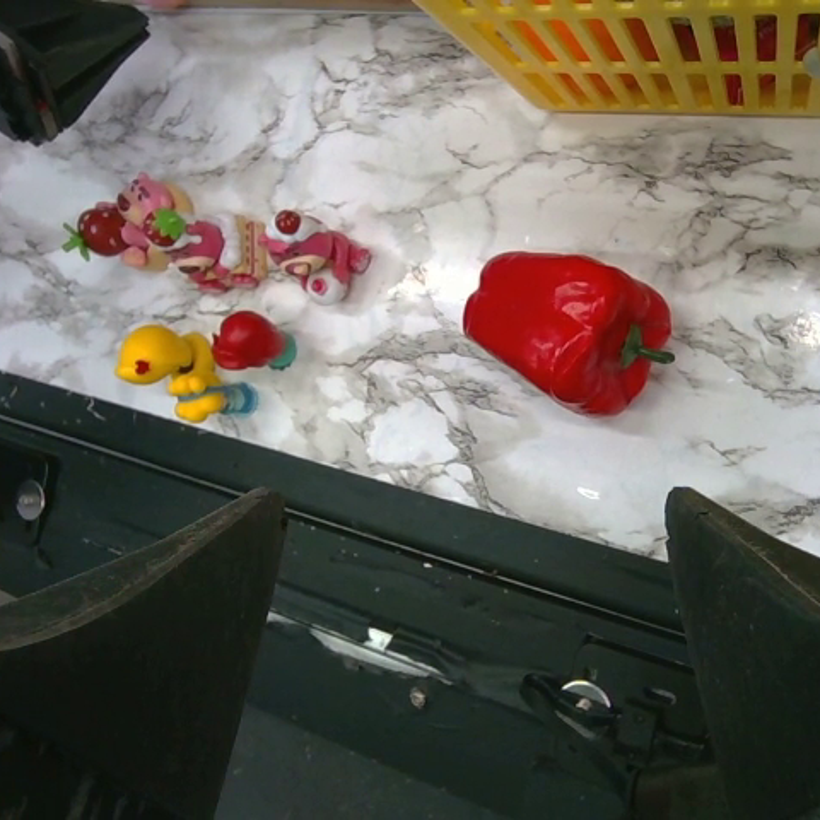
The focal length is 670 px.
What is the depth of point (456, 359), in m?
0.381
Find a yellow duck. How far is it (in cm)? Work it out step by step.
Location: (154, 354)
Edge pixels: (129, 335), (245, 412)
Size in pixels = √((245 - 129)² + (412 - 335)²) = 139 px
True size ≈ 8.1 cm
Depth = focal length · true size / size in pixels = 670 · 8.1 / 139 = 39.0 cm
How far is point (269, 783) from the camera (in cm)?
41.7
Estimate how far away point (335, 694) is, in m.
0.401
